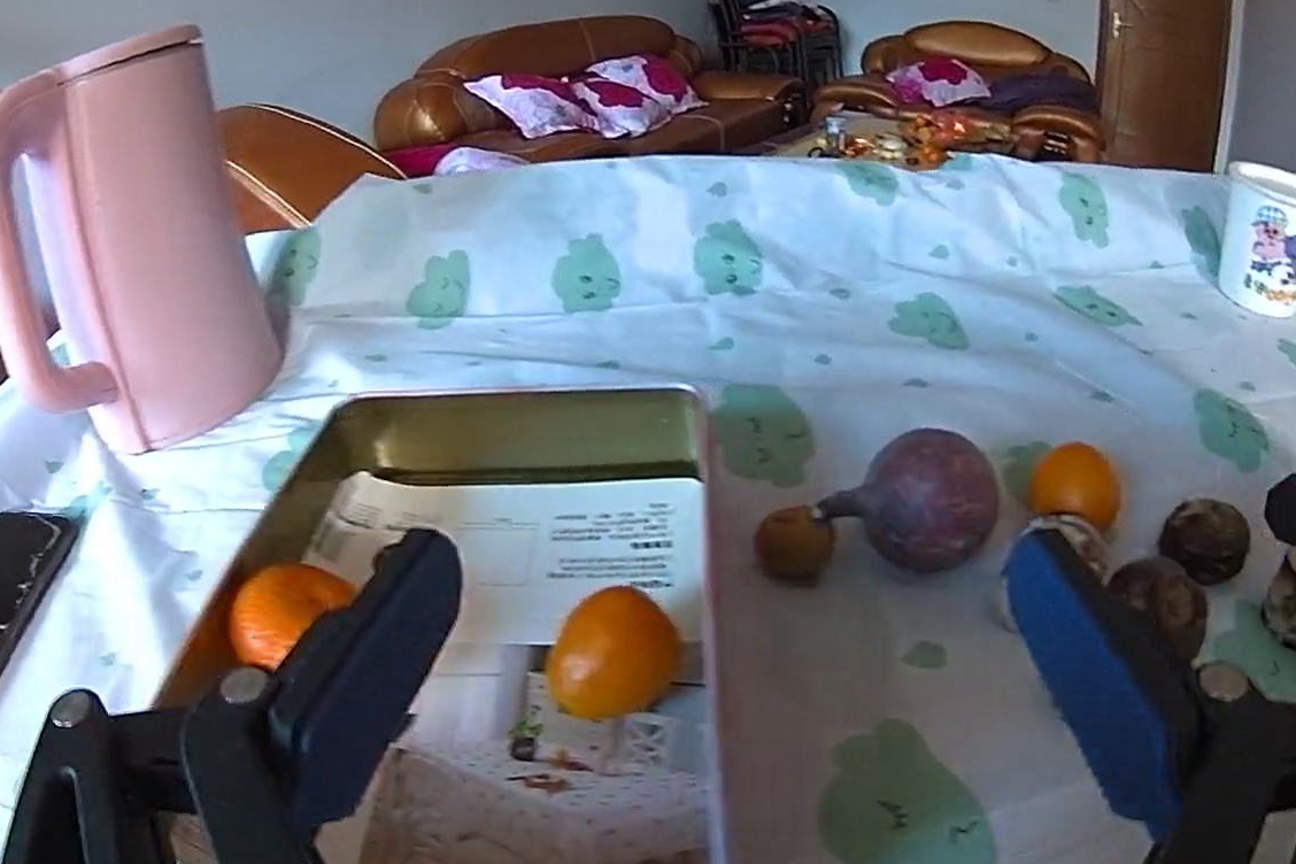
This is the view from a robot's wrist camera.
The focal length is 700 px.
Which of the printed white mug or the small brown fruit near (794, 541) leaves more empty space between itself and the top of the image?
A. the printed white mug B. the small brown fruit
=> B. the small brown fruit
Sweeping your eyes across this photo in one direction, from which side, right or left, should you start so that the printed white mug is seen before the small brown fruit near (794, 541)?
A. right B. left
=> A. right
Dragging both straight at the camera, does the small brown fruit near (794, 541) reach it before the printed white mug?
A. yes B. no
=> A. yes
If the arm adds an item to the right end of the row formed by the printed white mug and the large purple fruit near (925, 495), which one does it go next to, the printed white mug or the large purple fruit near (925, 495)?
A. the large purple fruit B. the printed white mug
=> B. the printed white mug
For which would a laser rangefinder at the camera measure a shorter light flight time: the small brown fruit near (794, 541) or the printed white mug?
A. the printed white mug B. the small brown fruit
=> B. the small brown fruit
